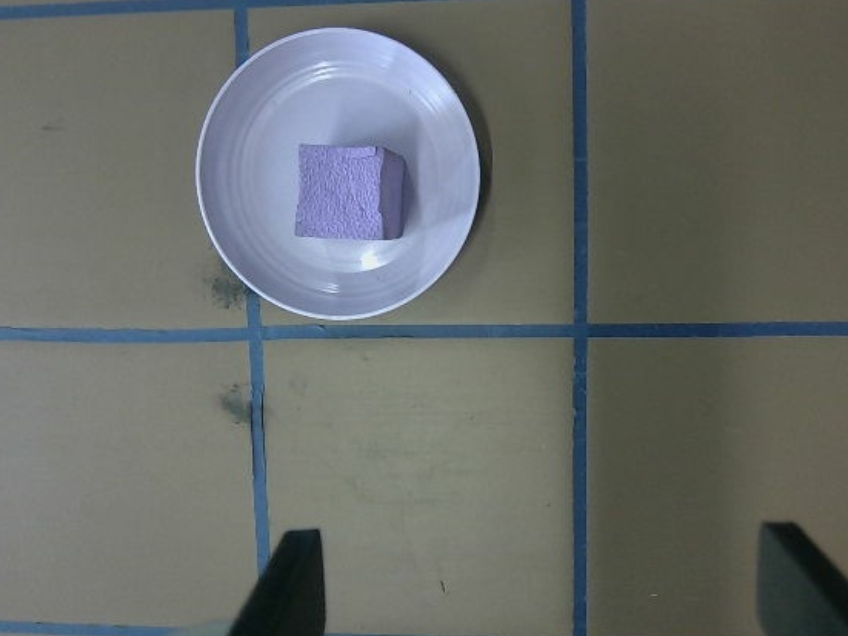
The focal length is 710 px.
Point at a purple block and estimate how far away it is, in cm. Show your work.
Position in the image: (350, 199)
Edge pixels: (300, 190), (402, 194)
Size in pixels = √((402 − 300)² + (194 − 190)²) = 102 px
Physical size ≈ 6.7 cm
Distance from the camera = focal length × physical size / size in pixels = 710 × 6.7 / 102 = 46.6 cm
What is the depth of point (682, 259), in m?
0.506
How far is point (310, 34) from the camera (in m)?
0.484
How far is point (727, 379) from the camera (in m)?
0.511
